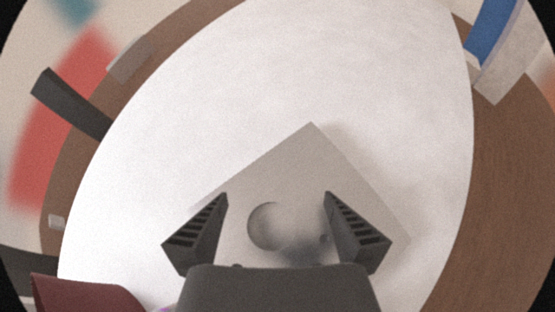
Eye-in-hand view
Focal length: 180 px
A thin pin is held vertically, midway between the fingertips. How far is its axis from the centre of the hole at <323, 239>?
5.1 centimetres
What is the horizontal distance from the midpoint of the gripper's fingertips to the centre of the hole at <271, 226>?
2.3 centimetres
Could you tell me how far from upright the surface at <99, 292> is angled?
6°
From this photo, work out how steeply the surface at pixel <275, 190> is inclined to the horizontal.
0°
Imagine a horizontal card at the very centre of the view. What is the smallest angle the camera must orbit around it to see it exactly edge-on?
66°
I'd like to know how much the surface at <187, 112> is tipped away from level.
0°
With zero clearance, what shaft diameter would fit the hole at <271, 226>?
4.9 centimetres
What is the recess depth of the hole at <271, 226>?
0.9 centimetres
